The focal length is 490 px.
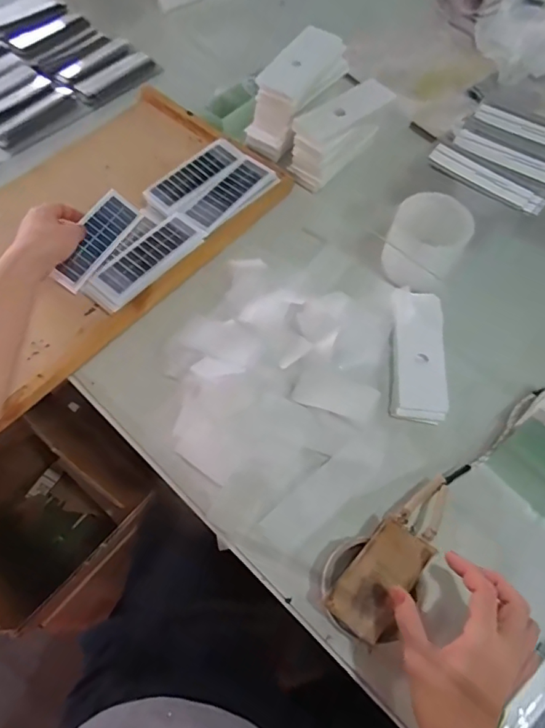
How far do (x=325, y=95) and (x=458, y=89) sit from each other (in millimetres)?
261

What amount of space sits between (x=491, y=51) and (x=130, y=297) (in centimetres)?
71.4

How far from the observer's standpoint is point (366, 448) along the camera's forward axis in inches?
20.41

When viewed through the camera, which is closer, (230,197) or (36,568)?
(230,197)

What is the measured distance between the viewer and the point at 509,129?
2.075ft

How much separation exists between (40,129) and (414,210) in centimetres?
56.8

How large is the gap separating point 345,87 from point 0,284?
0.546 metres

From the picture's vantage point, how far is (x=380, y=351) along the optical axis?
56.9 cm

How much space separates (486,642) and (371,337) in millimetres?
320

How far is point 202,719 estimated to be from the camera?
1.366 ft

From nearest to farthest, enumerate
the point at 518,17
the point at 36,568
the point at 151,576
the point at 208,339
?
the point at 208,339
the point at 151,576
the point at 518,17
the point at 36,568

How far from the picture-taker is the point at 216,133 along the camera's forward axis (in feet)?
2.431

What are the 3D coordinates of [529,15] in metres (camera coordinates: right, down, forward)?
(0.393, -0.533, 0.744)

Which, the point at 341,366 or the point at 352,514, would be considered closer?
the point at 352,514

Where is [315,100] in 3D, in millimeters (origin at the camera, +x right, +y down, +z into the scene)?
(59, -363, 670)

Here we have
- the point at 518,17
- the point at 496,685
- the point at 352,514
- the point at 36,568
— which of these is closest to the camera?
the point at 496,685

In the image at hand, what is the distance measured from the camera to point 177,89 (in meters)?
0.999

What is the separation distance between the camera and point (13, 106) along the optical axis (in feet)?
2.476

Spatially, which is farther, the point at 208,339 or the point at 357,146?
the point at 357,146

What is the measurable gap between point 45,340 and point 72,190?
23.4 centimetres

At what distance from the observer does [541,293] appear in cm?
70.5

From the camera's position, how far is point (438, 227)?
56.5 cm

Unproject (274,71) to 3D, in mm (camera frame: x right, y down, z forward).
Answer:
(3, -394, 654)
